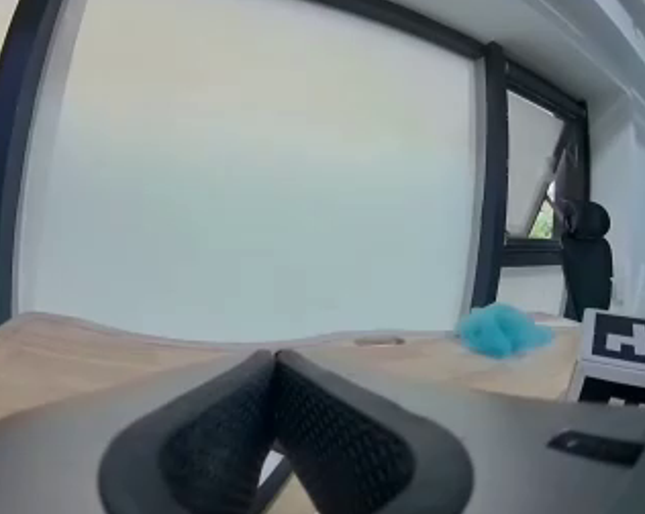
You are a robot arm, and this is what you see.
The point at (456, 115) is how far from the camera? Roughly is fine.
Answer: About 107 cm
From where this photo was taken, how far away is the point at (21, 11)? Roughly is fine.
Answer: About 39 cm
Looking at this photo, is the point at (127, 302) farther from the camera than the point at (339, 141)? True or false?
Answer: False
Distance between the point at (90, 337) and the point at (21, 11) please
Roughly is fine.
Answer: About 85 cm
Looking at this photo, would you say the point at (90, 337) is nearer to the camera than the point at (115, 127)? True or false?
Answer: True
